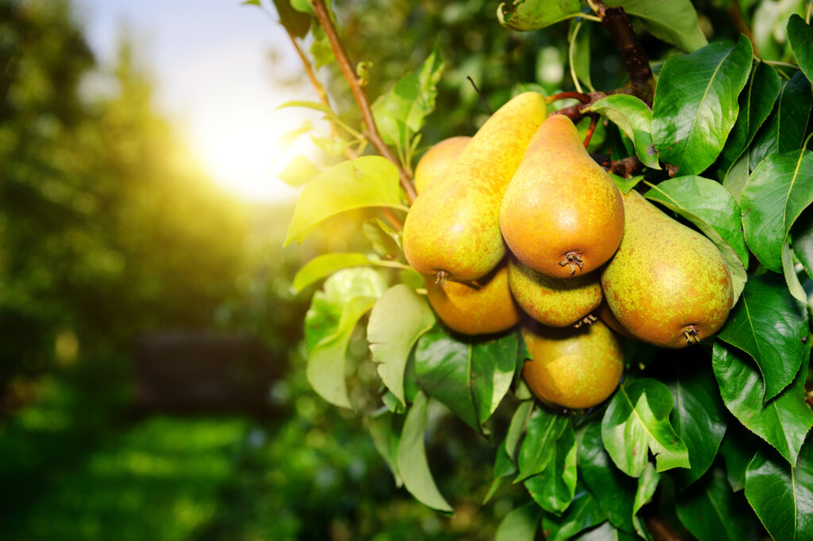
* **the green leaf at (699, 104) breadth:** 4.5 cm.
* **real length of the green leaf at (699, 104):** 7.8 cm.
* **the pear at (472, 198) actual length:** 11.3 cm.
